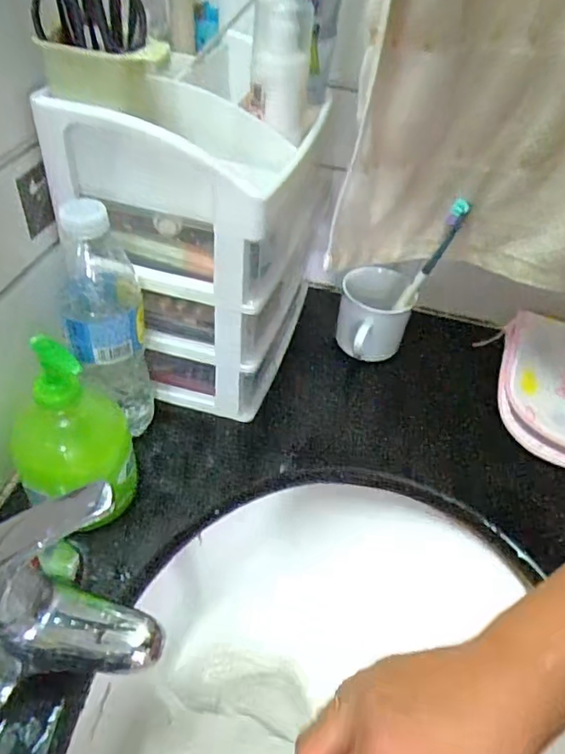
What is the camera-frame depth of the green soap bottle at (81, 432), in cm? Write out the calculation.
Edges: (42, 336), (42, 500)
Physical span across the line of sight ≈ 11.8 cm
Span in pixels = 500 − 336 = 164 px
Focal length ≈ 560 px
Distance from the camera = focal length × physical span / span in pixels = 560 × 11.8 / 164 = 40.3 cm
